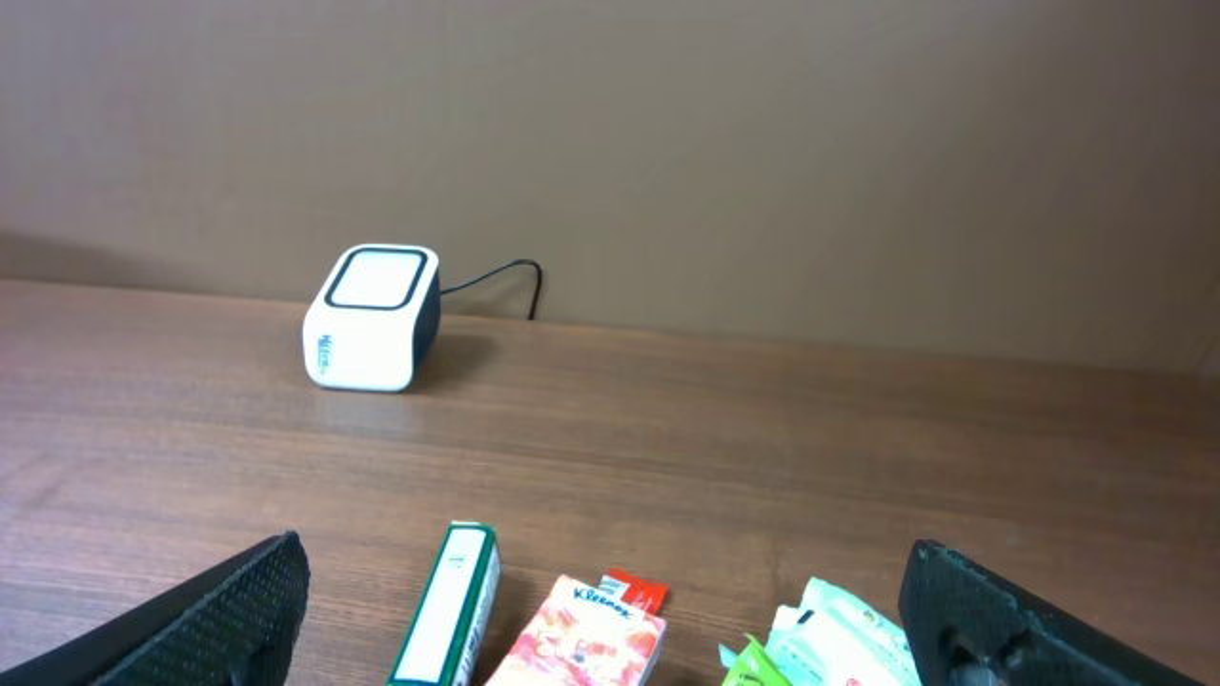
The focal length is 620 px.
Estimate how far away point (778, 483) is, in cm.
41.6
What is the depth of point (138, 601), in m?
0.309
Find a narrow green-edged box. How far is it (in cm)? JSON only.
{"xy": [439, 654], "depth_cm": 25.1}
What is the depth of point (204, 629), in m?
0.071
